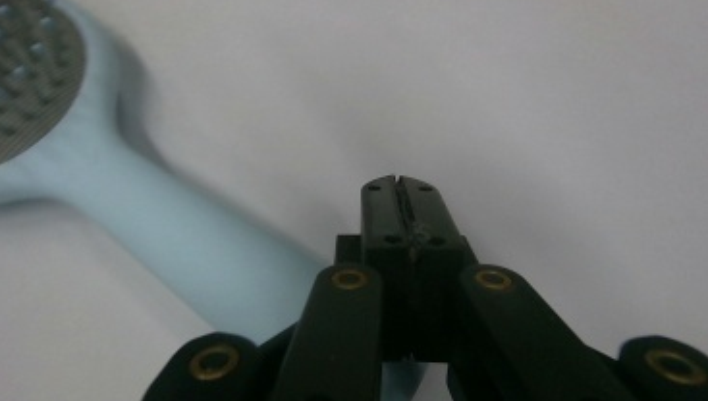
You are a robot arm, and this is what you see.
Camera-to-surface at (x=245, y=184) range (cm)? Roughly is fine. 13
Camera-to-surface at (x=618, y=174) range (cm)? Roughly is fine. 14
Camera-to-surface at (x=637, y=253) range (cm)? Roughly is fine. 13
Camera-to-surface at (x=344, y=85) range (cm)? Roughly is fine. 14
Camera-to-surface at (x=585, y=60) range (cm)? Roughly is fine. 16
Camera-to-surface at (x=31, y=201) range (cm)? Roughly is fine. 12
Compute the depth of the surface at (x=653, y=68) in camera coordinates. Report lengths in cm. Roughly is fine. 16
